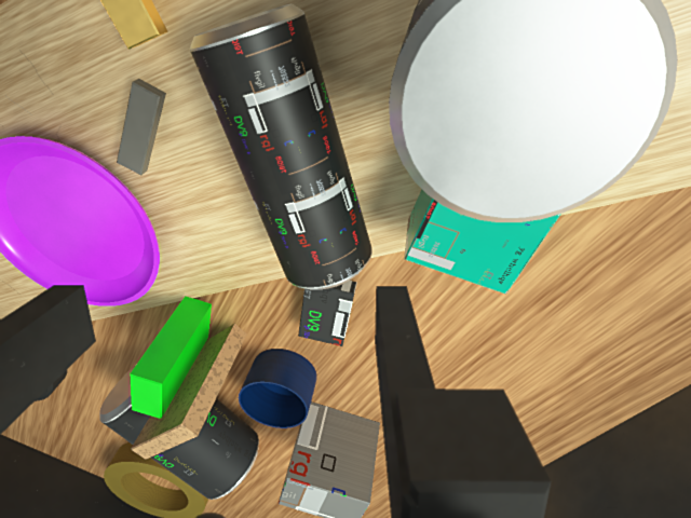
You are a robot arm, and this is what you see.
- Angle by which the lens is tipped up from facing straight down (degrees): 36
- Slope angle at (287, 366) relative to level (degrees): 89
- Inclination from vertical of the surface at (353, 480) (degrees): 0
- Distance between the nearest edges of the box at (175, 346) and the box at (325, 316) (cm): 7.0
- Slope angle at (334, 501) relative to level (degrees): 0
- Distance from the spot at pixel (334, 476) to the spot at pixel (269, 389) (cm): 8.9
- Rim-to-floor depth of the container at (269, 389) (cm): 3.1
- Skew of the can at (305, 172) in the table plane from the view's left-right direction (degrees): 74
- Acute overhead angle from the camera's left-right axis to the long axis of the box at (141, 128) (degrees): 63
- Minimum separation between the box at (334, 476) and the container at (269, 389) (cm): 1.0
